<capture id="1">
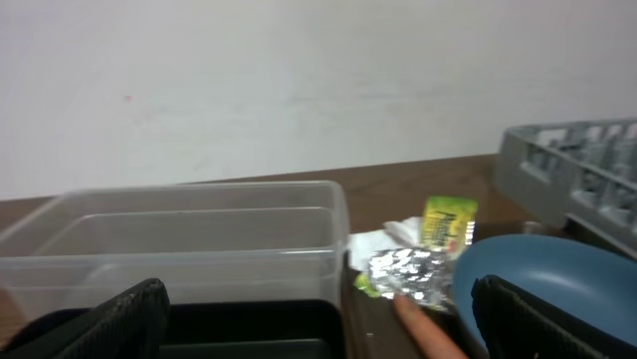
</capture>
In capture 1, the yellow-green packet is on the right.
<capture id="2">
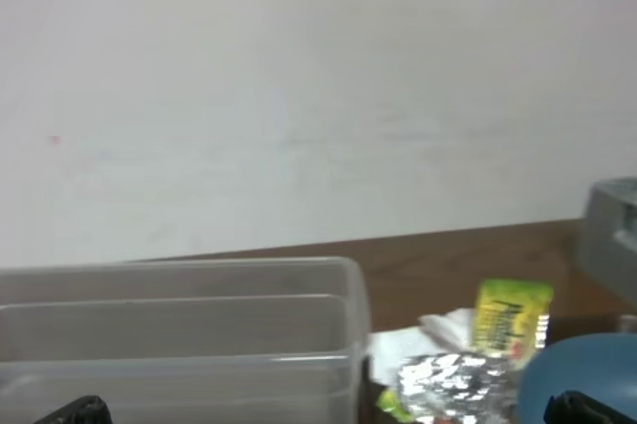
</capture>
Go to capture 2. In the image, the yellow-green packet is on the right.
